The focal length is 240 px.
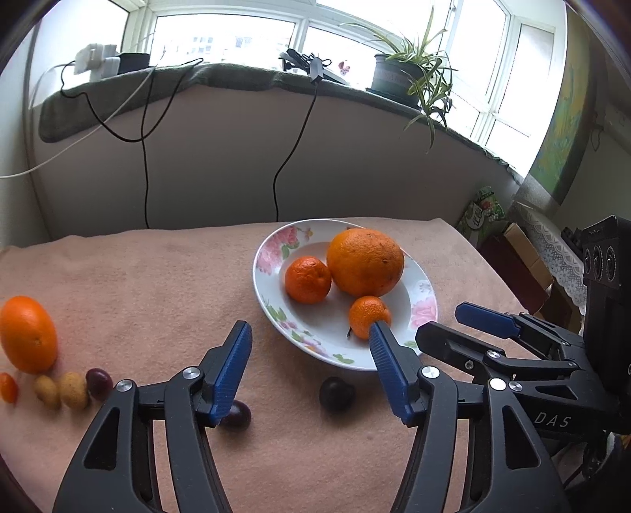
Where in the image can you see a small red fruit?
[8,388]

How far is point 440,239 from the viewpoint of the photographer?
1.254 ft

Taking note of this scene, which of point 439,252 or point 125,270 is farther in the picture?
point 439,252

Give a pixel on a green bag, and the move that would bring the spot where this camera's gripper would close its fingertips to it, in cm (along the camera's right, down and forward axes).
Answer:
[482, 213], offset (58.6, -20.2, 53.1)

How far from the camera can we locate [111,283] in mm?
177

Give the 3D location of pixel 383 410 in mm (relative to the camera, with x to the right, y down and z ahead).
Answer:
(56, 113, 156)

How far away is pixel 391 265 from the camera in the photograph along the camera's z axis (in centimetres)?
20.3

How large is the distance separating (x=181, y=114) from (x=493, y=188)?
99.4 cm

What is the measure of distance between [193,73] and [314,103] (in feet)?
0.620

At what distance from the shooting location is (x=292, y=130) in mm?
358

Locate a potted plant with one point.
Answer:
(409, 75)

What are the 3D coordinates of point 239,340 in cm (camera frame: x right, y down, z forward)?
(-3.1, 3.4, 10.0)

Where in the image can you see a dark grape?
(99, 382)

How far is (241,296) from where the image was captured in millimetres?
212

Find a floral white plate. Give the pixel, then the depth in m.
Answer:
[268,271], 0.208 m

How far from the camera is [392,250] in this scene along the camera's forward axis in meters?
0.210

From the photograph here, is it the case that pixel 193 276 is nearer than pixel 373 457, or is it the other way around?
pixel 373 457

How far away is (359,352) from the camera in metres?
0.174

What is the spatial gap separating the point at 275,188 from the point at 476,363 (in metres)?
0.383

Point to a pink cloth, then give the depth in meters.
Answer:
[157, 284], 0.194 meters

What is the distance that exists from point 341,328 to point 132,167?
0.380m

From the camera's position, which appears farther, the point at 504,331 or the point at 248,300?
the point at 248,300

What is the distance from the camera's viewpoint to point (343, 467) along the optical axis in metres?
0.118
